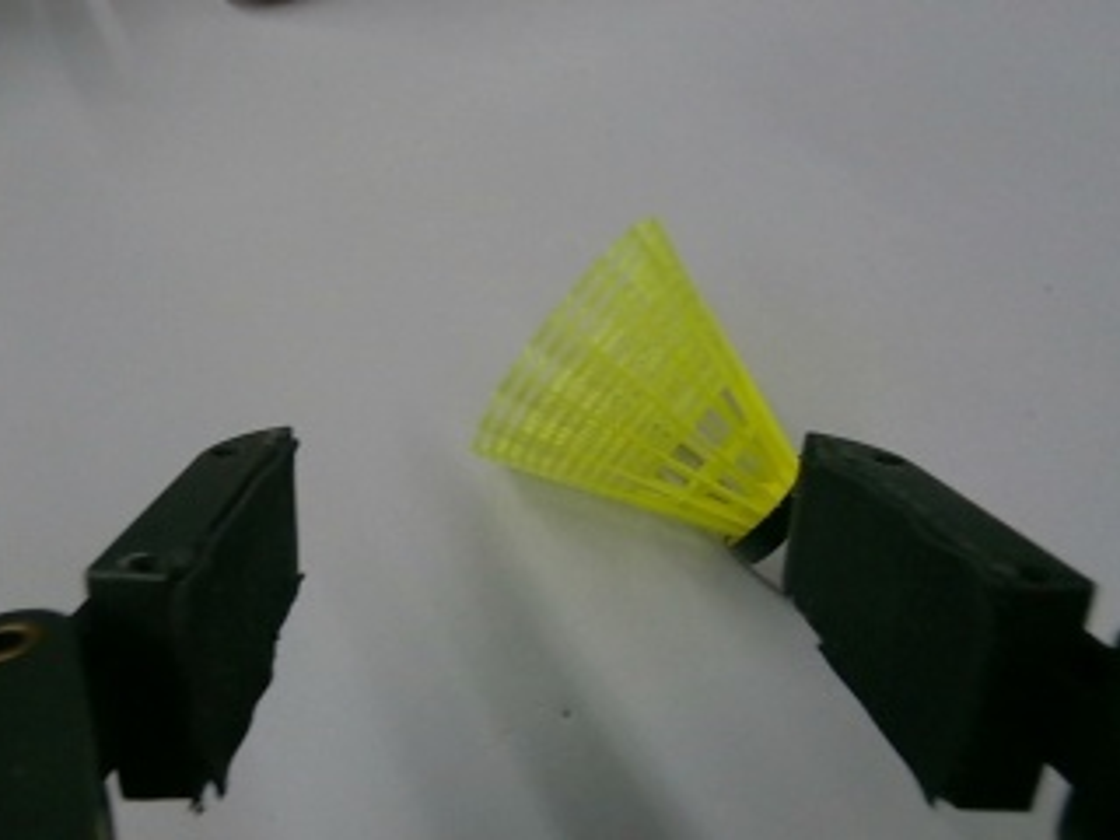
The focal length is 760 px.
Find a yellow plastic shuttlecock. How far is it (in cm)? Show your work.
Position in the image: (624, 414)
Edge pixels: (623, 497), (694, 288)
Size in pixels = √((694 − 623)² + (497 − 288)²) = 221 px
Physical size ≈ 4.5 cm
Distance = focal length × physical size / size in pixels = 760 × 4.5 / 221 = 15.5 cm
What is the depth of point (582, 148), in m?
0.256
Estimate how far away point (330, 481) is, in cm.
19.3
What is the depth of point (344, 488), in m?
0.191
